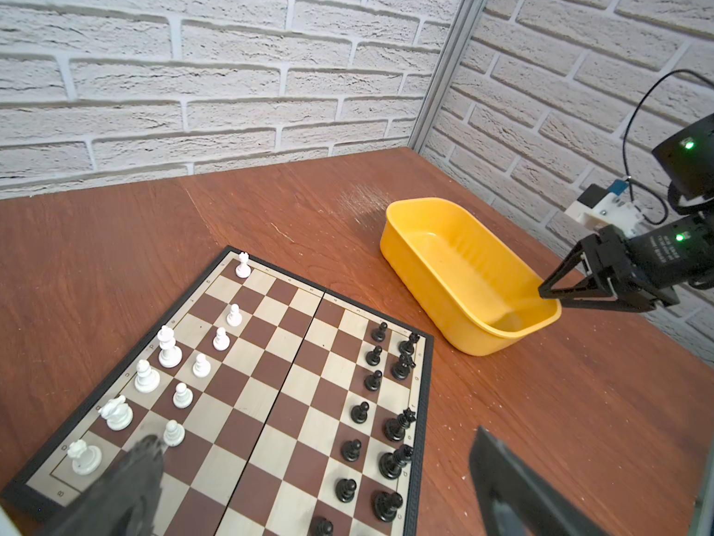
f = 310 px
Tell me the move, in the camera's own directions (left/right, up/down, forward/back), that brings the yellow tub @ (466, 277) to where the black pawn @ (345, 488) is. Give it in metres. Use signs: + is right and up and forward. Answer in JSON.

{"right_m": -0.218, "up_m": -0.151, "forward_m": -0.257}

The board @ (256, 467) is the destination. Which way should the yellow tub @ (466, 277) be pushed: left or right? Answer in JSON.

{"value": "left"}

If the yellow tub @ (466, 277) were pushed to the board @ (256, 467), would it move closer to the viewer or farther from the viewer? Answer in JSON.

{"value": "closer"}

